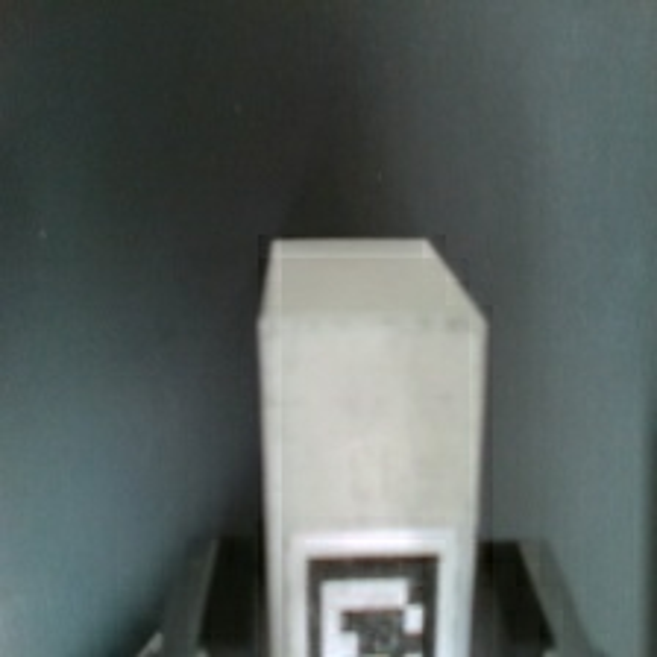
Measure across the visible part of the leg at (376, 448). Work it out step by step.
Actual size: about 3.1 cm
Endpoints: (262, 448), (479, 448)
Size in the image = 479 - 262 = 217 px
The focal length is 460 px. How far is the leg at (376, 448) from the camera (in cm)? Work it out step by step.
Depth = focal length * actual size / size in the image = 460 * 3.1 / 217 = 6.6 cm
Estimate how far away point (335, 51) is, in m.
0.084
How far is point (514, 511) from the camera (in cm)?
10.2
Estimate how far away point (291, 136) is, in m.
0.086
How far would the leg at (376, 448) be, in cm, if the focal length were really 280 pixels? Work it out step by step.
Depth = focal length * actual size / size in the image = 280 * 3.1 / 217 = 4.0 cm
